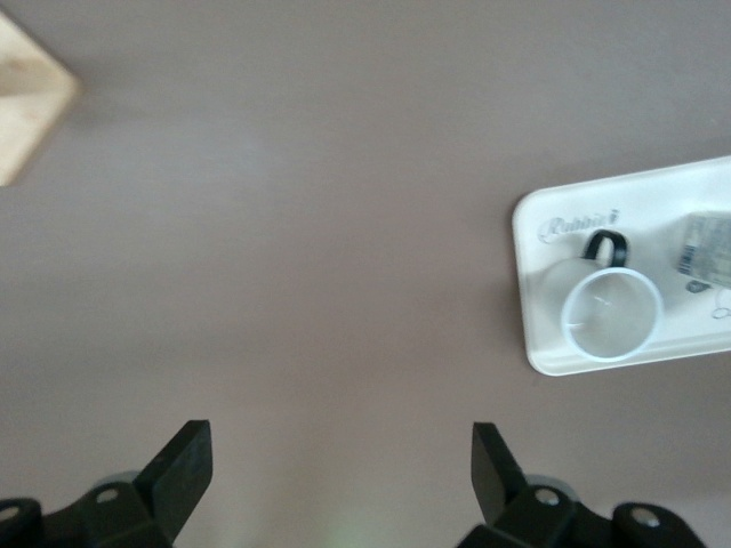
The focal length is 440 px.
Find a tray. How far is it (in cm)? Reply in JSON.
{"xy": [645, 206], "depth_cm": 48.3}
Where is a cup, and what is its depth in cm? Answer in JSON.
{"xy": [605, 307], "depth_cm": 50.7}
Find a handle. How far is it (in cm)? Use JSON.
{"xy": [618, 240], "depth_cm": 42.6}
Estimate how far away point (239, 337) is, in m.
0.541
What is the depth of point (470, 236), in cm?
50.2
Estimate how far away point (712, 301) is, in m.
0.505
